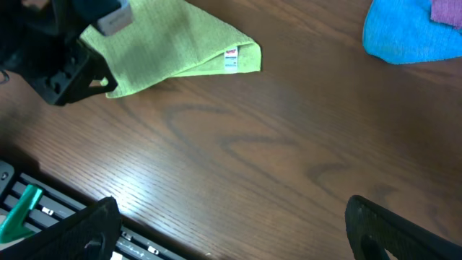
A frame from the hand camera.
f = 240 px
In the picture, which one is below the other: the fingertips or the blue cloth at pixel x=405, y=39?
the fingertips
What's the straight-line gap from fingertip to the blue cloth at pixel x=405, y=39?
about 43 centimeters
